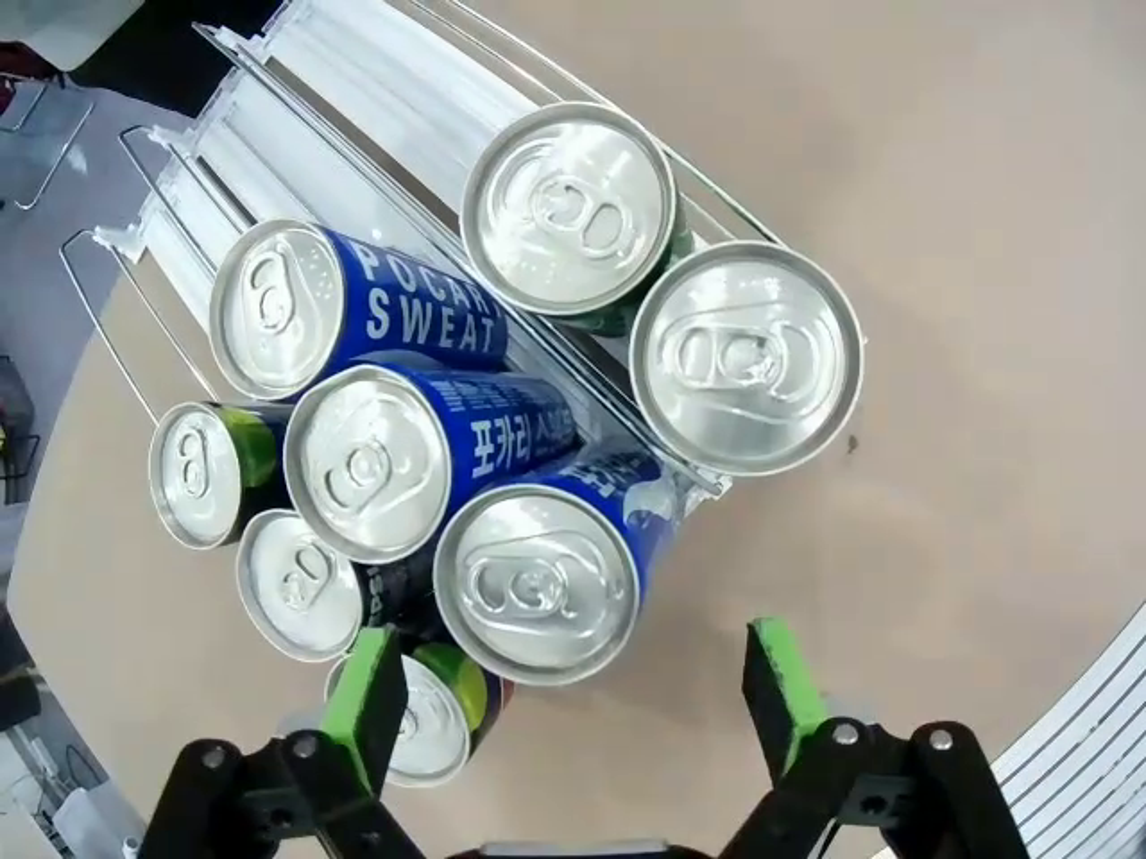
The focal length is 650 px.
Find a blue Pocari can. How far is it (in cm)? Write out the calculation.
Pixel: (547, 559)
Edge pixels: (460, 512), (643, 593)
Apparent span = sqrt((643 - 460)^2 + (593 - 512)^2) = 200 px
Real span ≈ 4.8 cm
Depth = focal length * real span / apparent span = 650 * 4.8 / 200 = 15.6 cm
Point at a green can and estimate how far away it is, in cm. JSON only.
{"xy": [575, 224], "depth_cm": 14.4}
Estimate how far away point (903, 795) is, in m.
0.085
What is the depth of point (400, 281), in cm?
19.0
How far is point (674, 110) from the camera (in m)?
0.270
